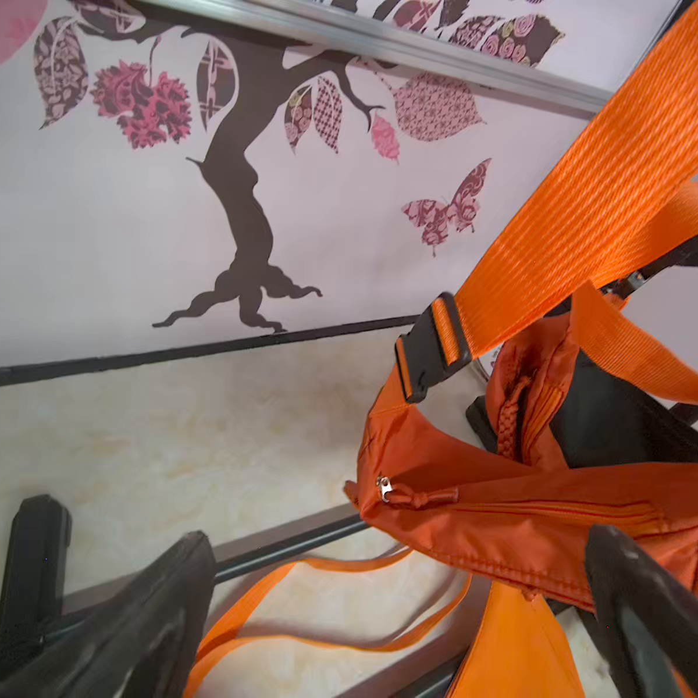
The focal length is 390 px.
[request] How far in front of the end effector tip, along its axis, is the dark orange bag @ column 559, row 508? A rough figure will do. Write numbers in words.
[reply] One hundred four millimetres.
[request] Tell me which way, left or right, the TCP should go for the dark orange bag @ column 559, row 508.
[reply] Right.
